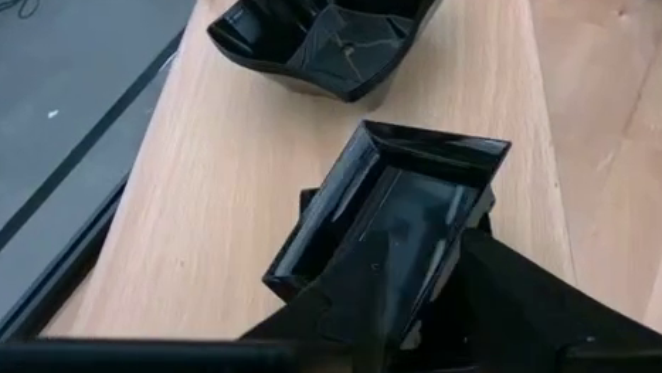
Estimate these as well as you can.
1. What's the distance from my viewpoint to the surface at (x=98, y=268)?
About 8.2 inches.
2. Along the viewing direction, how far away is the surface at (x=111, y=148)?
Maybe 72.5 inches.
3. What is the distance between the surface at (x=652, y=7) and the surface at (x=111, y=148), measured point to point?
I get 72.9 inches.
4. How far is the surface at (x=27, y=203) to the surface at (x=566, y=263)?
They're about 80.4 inches apart.
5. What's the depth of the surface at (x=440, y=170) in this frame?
It's about 4.5 inches away.
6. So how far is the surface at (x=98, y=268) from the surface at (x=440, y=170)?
They're about 6.4 inches apart.
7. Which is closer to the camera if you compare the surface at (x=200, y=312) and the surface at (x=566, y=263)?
The surface at (x=566, y=263) is the nearer one.
